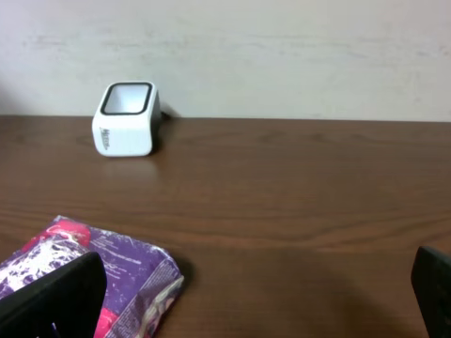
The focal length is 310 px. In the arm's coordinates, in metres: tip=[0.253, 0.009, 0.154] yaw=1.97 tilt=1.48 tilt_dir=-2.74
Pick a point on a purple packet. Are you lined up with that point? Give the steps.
Purple packet: at (145, 278)
Spot straight below the gripper: below the picture
Offset right in the picture ≈ -0.081 m
Offset up in the picture ≈ 0.085 m
Picture right, in the arm's axes = (cos(yaw), sin(yaw)) = (cos(1.97), sin(1.97)) = (-0.389, 0.921)
Picture up, in the arm's axes = (-sin(yaw), cos(yaw)) = (-0.921, -0.389)
Move = offset right · picture right + offset up · picture up = -0.081 · (-0.389, 0.921) + 0.085 · (-0.921, -0.389) = (-0.047, -0.108) m
Target = tip + move = (0.253, 0.009) + (-0.047, -0.108) = (0.206, -0.099) m
Distance to move = √((-0.047)² + (-0.108)²) = 0.118 m
Lined up (within 0.02 m)? 0.118 ≥ 0.02, so no
